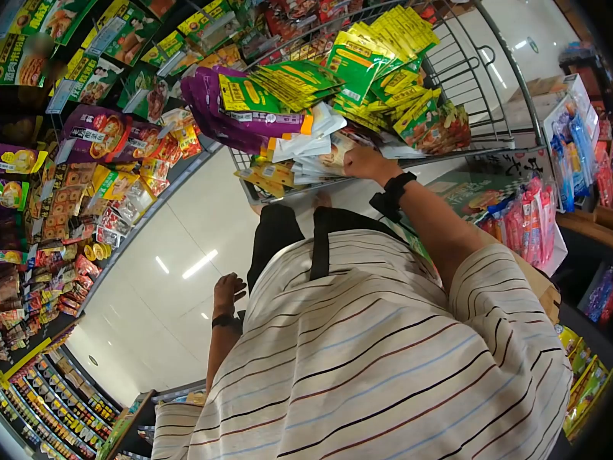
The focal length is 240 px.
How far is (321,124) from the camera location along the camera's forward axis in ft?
1.867

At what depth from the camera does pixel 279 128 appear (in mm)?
548

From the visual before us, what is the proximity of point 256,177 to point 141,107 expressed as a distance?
1.505 ft

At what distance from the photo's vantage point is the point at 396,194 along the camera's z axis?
1.317 ft

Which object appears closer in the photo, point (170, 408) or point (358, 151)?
point (170, 408)

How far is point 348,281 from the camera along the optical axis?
0.277 metres

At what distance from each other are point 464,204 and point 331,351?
0.854m

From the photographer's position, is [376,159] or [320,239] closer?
[320,239]

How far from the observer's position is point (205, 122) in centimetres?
42.6

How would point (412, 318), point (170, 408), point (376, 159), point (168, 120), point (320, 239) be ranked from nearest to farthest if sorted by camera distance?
1. point (412, 318)
2. point (170, 408)
3. point (320, 239)
4. point (376, 159)
5. point (168, 120)

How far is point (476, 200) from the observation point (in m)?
0.700

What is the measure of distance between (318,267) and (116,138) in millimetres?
746

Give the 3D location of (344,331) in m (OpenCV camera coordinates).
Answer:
(0.033, 0.085, 0.184)

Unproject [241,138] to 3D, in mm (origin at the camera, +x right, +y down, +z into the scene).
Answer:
(-159, -227, 538)

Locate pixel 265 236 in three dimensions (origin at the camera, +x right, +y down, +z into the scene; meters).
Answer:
(-0.147, 0.023, 0.843)

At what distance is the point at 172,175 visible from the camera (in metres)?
1.113

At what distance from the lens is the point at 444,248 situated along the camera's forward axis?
0.329 m

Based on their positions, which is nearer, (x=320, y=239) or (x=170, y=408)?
(x=170, y=408)

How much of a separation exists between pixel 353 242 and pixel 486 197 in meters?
0.671

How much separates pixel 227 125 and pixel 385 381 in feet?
1.754

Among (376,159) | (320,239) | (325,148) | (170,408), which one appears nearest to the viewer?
(170,408)

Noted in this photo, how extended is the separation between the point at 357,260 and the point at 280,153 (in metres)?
0.409

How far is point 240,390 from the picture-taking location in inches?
6.69
